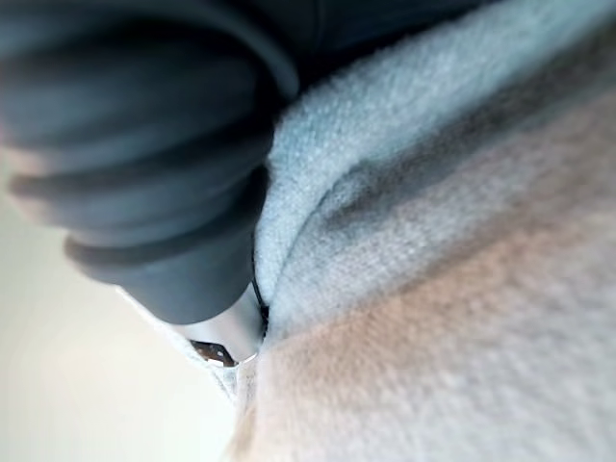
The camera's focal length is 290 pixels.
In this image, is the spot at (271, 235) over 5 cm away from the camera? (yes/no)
yes

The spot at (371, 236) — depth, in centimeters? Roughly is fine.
6

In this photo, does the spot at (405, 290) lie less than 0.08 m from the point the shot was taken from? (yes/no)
yes

